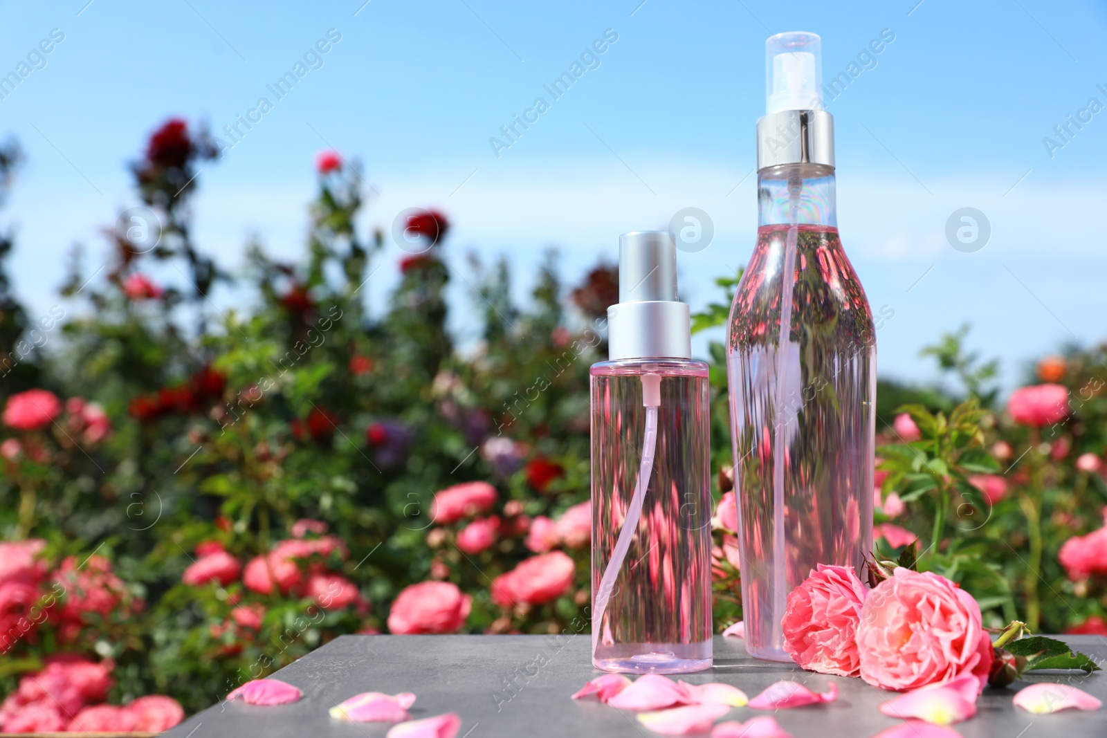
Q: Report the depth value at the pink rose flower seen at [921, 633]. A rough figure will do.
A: About 40 centimeters.
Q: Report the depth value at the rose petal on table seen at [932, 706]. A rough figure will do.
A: About 38 centimeters.
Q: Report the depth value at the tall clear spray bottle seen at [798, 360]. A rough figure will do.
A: About 45 centimeters.
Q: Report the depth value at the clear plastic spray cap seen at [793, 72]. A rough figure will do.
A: About 46 centimeters.
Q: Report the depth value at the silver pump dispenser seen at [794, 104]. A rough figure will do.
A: About 46 centimeters.
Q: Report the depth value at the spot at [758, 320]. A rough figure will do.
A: About 46 centimeters.
